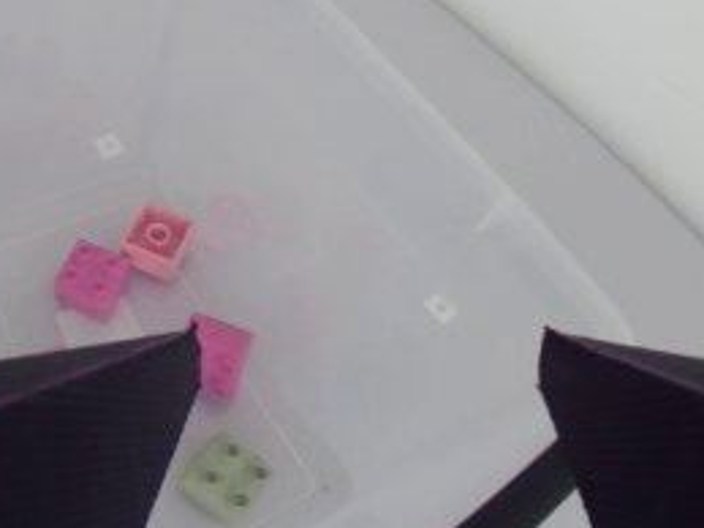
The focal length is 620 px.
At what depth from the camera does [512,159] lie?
0.47 m

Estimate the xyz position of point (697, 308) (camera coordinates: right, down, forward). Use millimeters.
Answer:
(273, 43, 439)

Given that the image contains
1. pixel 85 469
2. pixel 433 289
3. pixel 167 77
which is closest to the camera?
pixel 85 469

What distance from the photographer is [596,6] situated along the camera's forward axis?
0.47 meters

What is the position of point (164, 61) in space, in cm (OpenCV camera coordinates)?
(-9.9, -10.3, 30.0)

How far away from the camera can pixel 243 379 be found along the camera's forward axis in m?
0.31

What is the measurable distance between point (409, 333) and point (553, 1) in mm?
407

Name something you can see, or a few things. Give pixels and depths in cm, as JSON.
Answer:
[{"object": "light-green brick", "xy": [235, 477], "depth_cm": 27.5}]

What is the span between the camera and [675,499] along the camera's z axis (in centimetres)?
6.4

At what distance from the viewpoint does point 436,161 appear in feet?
0.65

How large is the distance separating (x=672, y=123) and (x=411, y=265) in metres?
0.38

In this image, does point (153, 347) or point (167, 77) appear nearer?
point (153, 347)

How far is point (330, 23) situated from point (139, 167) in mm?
198

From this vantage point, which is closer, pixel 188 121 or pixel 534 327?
pixel 534 327

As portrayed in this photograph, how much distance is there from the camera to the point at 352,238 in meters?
0.24

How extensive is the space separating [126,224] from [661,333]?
0.37 m

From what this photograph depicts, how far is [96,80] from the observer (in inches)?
11.78

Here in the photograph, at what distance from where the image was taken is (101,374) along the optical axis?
0.247 feet
